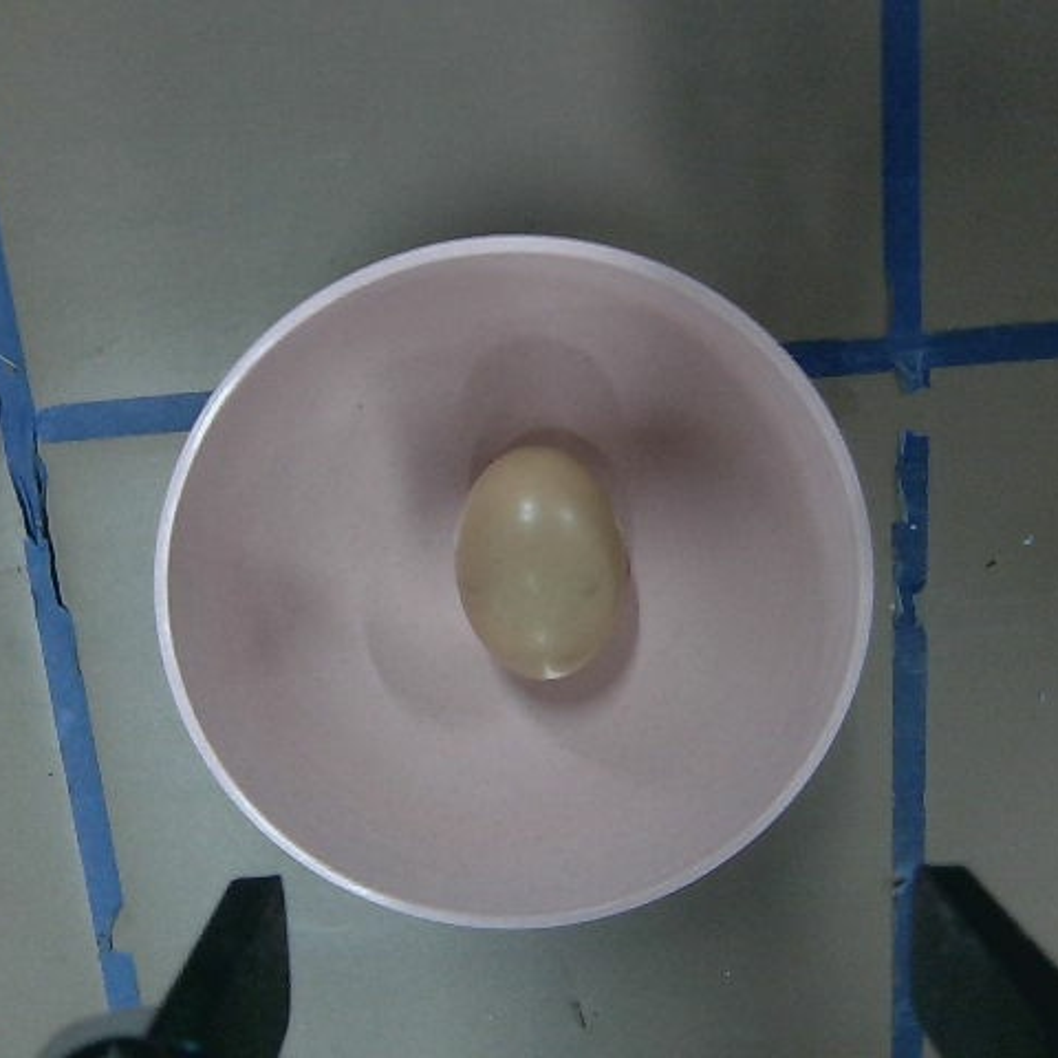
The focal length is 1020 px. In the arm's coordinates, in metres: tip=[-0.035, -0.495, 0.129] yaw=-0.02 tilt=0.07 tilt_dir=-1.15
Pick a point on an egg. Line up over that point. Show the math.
Egg: pixel (543, 567)
Where the gripper would land: (549, 669)
Error right in the image ~ -0.003 m
Error up in the image ~ 0.035 m
Image right, in the arm's axes = (cos(yaw), sin(yaw)) = (cos(-0.02), sin(-0.02)) = (1.000, -0.020)
Image up, in the arm's axes = (-sin(yaw), cos(yaw)) = (0.020, 1.000)
Move = error right * image right + error up * image up = -0.003 * (1.000, -0.020) + 0.035 * (0.020, 1.000) = (-0.002, 0.035) m
Target = tip + move = (-0.035, -0.495) + (-0.002, 0.035) = (-0.037, -0.460) m
Distance to move = sqrt((-0.002)**2 + 0.035**2) = 0.035 m
Lined up already (within 0.02 m)? 0.035 >= 0.02, so no
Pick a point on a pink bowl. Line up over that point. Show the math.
Pink bowl: pixel (455, 792)
Where the gripper would land: (549, 669)
Error right in the image ~ -0.025 m
Error up in the image ~ -0.026 m
Image right, in the arm's axes = (cos(yaw), sin(yaw)) = (cos(-0.02), sin(-0.02)) = (1.000, -0.020)
Image up, in the arm's axes = (-sin(yaw), cos(yaw)) = (0.020, 1.000)
Move = error right * image right + error up * image up = -0.025 * (1.000, -0.020) + (-0.026) * (0.020, 1.000) = (-0.026, -0.025) m
Target = tip + move = (-0.035, -0.495) + (-0.026, -0.025) = (-0.061, -0.520) m
Distance to move = sqrt((-0.026)**2 + (-0.025)**2) = 0.036 m
Lined up already (within 0.02 m)? 0.036 >= 0.02, so no
